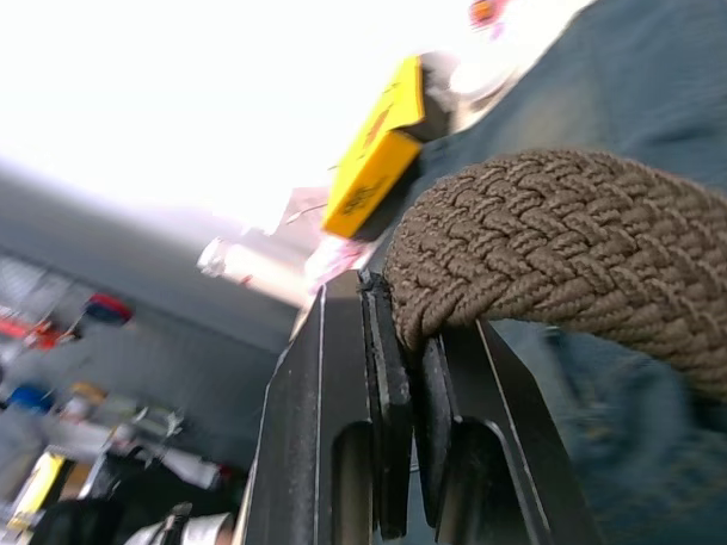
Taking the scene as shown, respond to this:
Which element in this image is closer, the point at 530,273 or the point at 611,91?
the point at 530,273

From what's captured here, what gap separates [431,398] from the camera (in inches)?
2.49

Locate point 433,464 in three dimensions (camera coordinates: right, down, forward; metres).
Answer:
(0.009, 0.026, 0.063)

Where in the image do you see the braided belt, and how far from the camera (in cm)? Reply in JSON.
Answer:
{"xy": [558, 245], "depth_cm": 6.4}

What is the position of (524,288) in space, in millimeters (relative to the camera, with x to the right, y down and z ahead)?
(22, 2, 64)

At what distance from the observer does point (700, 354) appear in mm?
60

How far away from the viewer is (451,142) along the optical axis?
0.484m

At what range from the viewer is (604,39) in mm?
294

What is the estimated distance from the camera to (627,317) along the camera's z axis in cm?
6.2

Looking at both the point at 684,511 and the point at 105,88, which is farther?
the point at 105,88

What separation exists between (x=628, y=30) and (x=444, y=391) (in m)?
0.304

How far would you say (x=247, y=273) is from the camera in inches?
32.91

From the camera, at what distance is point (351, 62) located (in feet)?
1.965

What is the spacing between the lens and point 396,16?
53.8 centimetres

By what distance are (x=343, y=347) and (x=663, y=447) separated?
149mm

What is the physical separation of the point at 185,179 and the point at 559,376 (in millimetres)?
789

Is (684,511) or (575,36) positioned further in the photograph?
(575,36)

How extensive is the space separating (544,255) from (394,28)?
1.856ft
